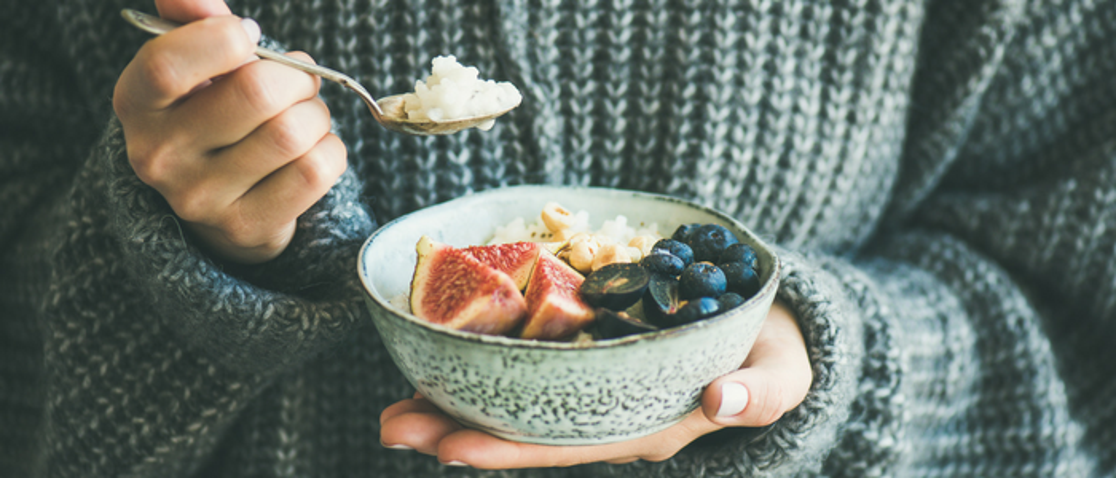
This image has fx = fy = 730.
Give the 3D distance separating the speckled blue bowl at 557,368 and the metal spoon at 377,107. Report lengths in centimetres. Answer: They're about 12.7 cm apart.
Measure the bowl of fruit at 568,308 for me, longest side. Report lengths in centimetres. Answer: Maybe 14.0 cm.
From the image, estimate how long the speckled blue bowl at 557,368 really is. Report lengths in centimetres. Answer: 12.6 cm or so.
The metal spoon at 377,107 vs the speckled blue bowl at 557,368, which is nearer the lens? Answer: the speckled blue bowl
